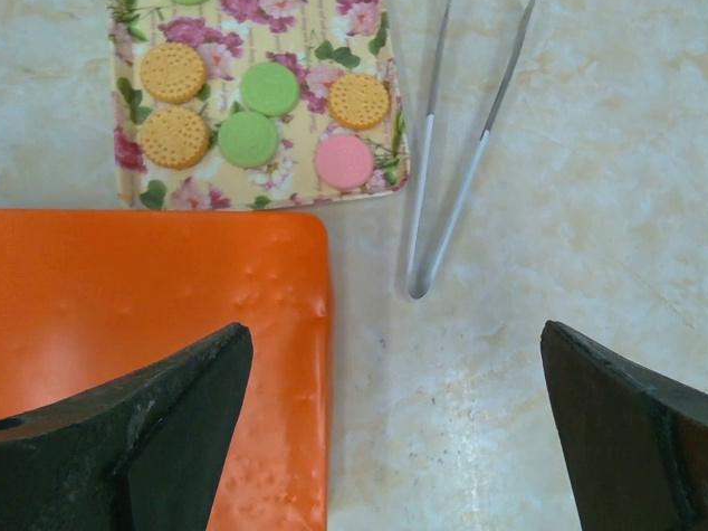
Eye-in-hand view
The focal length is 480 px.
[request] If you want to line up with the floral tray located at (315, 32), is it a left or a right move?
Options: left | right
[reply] left
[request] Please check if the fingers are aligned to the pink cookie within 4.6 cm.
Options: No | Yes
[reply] No
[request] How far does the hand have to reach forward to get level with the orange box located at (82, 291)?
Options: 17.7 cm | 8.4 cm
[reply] 8.4 cm
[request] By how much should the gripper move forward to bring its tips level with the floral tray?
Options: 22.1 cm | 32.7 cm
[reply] 32.7 cm
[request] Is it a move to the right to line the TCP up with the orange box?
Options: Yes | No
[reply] No
